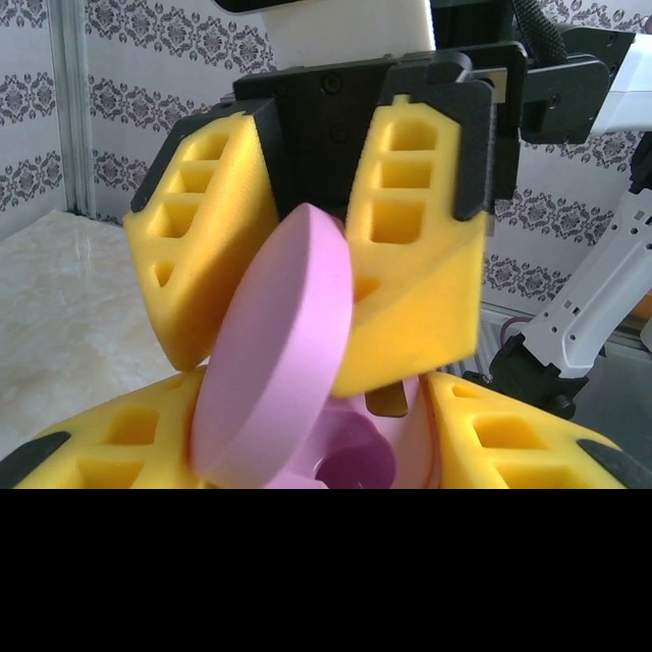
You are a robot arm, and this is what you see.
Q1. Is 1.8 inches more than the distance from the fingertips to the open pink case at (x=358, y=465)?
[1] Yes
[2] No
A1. [1]

